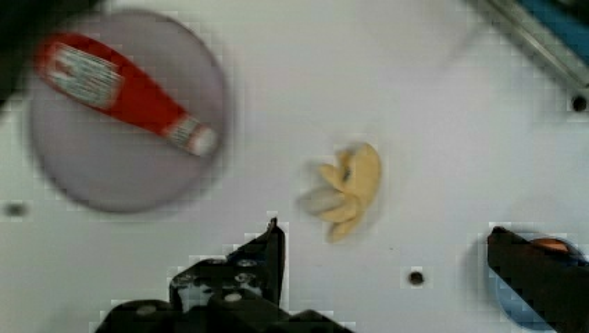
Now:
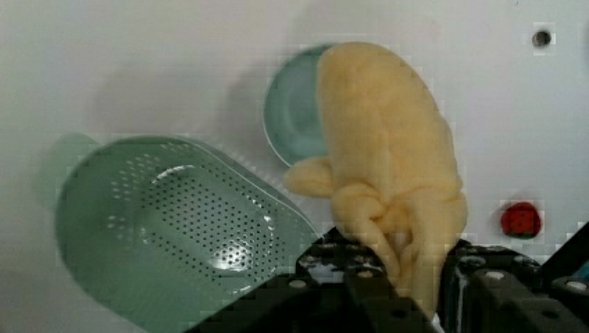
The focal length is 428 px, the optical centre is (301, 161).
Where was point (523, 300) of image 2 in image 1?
on the gripper
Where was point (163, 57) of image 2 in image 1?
out of view
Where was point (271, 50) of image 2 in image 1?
out of view
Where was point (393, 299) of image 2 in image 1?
on the gripper
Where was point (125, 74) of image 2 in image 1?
out of view
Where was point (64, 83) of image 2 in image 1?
out of view
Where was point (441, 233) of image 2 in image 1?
moved
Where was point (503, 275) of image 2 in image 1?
on the gripper
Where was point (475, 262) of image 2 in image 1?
on the gripper
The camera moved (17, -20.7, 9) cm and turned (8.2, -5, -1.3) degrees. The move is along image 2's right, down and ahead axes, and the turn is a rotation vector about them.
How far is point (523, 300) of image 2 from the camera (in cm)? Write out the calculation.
In image 1: it moves with the camera, so can't triangulate
Estimated depth ≈ 9.6 cm
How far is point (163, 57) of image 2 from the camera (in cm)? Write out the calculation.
In image 1: out of view, so can't triangulate
Estimated depth ≈ 43.7 cm
